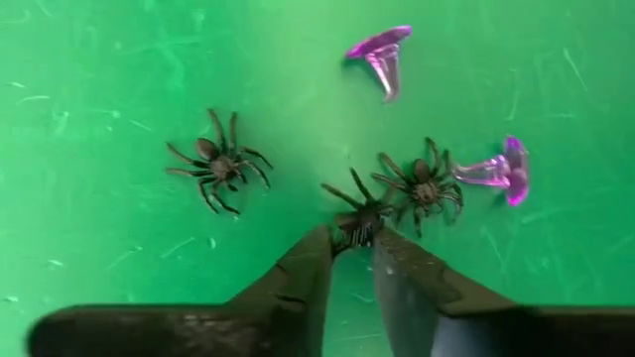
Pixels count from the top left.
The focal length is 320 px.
Looking at this photo, would you say the surface at (236, 171) is nearer to the camera than the surface at (413, 321)? (yes/no) no
Please verify whether the lens is less than 4 cm from the surface at (253, 136). (yes/no) no
Camera-to-surface at (457, 113) range? A rough figure will do. 10 cm
What depth does the camera see the surface at (135, 292) at? A rough figure will do. 9 cm
